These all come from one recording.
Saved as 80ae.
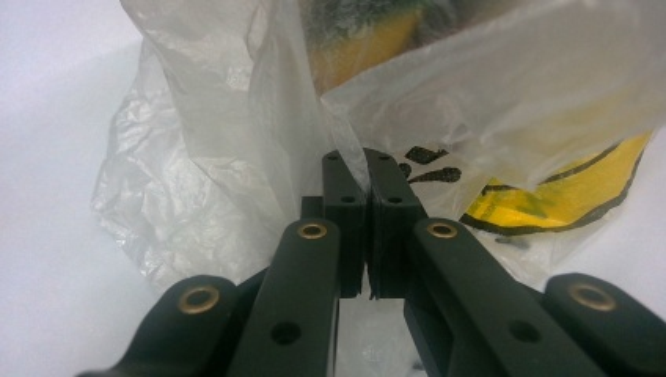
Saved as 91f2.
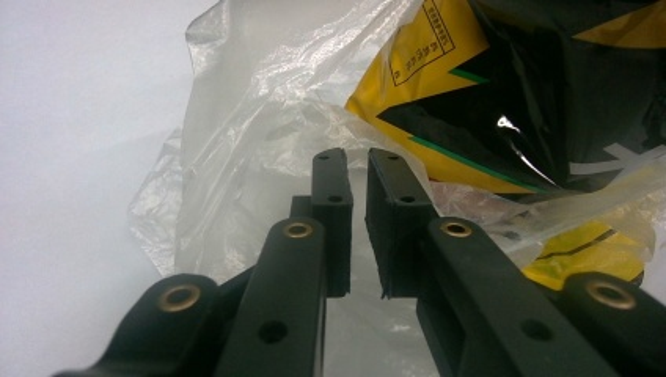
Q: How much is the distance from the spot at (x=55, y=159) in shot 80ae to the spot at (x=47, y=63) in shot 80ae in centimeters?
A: About 8.6 cm.
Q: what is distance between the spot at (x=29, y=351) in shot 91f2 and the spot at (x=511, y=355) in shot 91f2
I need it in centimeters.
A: About 14.7 cm.
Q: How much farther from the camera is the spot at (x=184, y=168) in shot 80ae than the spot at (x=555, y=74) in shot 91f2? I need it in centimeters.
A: 6.7 cm.
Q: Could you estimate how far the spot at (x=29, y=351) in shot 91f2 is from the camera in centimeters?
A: About 11.4 cm.
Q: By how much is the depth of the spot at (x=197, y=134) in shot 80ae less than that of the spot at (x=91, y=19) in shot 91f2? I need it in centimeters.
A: 10.3 cm.
